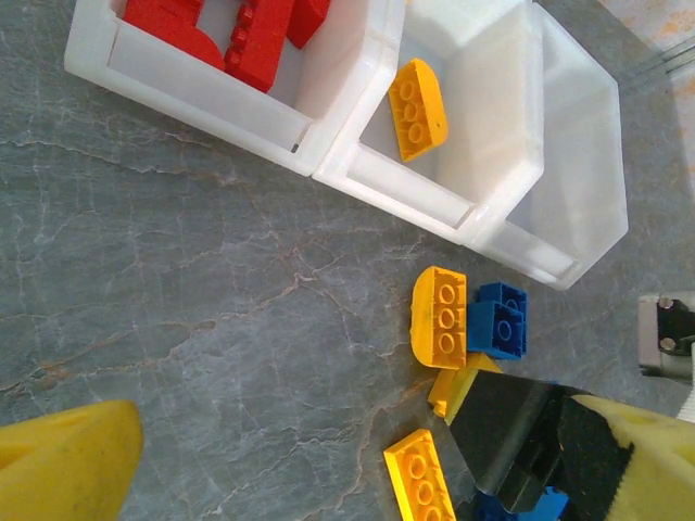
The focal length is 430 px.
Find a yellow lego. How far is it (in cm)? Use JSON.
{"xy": [416, 100], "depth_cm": 29.7}
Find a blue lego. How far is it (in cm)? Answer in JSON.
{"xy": [495, 325], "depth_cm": 27.8}
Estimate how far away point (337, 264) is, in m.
0.265
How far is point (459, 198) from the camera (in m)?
0.271
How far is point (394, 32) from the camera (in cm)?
21.5
